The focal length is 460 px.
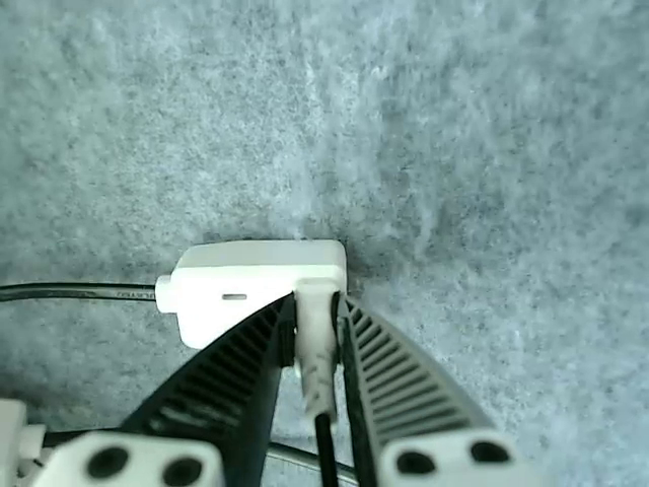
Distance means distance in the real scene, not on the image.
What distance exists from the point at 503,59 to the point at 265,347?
126mm

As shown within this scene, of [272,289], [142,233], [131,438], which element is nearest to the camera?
[131,438]

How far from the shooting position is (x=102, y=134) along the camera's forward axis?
0.182 meters

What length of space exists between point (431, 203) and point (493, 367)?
0.088 metres

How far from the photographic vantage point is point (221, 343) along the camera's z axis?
0.106 meters

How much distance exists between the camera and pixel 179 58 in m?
0.167

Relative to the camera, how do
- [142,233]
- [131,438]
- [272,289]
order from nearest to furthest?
[131,438] → [272,289] → [142,233]

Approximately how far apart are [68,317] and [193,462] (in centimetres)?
18.0

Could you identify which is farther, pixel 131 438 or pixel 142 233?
pixel 142 233

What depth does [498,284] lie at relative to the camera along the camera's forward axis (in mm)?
196

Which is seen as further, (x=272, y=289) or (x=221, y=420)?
(x=272, y=289)

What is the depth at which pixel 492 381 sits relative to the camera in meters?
0.219

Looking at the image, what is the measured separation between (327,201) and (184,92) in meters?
0.068

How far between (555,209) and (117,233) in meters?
0.182

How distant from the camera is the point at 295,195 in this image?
0.187m

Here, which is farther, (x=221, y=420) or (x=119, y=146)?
(x=119, y=146)

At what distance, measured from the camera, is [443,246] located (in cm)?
19.0

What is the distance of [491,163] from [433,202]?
26mm

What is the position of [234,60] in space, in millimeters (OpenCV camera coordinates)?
(-33, -67, 166)

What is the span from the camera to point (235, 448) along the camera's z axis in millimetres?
81

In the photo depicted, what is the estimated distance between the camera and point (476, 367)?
0.216 m

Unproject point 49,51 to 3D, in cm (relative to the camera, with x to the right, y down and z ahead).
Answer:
(-10.2, -7.2, 17.0)

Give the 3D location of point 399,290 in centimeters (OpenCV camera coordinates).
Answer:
(3.3, 2.0, 20.1)
